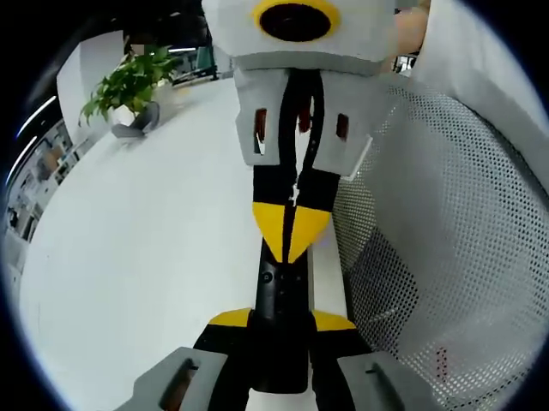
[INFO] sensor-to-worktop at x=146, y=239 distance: 6 inches
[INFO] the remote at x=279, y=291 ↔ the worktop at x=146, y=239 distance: 6 inches
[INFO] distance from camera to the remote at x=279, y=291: 5 inches
